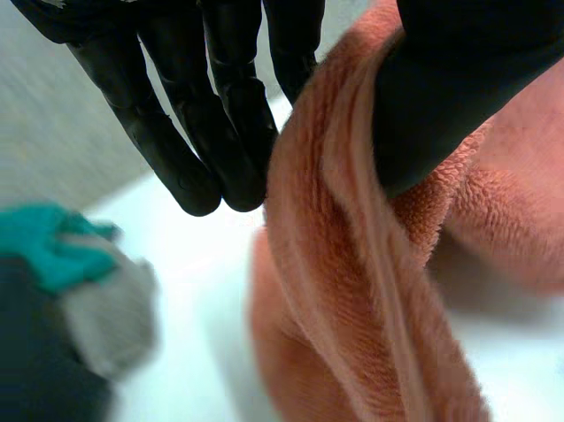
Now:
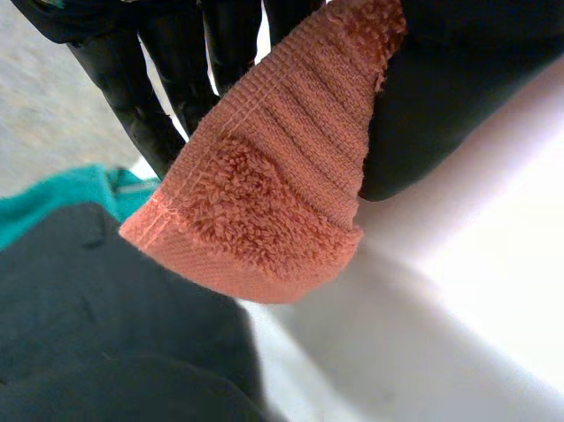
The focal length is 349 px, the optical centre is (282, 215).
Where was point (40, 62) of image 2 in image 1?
[52, 93]
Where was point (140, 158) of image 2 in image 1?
[116, 196]
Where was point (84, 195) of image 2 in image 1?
[25, 242]
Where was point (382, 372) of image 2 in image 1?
out of view
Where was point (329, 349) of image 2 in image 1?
out of view
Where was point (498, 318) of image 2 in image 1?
out of view
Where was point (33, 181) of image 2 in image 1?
[5, 191]
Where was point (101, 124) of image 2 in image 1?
[89, 157]
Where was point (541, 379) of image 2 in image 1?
out of view
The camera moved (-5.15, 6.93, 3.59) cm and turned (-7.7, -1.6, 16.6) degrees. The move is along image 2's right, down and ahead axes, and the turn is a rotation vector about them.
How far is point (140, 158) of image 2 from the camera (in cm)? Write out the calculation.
In image 1: (116, 196)
Lens distortion: small
With the camera's turn undone = (116, 196) rotated by (7.7, 1.6, -16.6) degrees = (121, 197)
Disparity in y = 197 - 158 = 39 px
Pixels from centre = 197 - 215 = -18 px
Depth = (focal length × move down - pixels from centre × move ahead) / disparity = (349 × 6.93 - (-18) × 3.59) / 39 = (2418.57 - (-64.62)) / 39 = 2483.19 / 39 = 63.7 cm
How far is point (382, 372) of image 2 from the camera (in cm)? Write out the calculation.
In image 1: out of view, so can't triangulate
Depth ≈ 17.9 cm
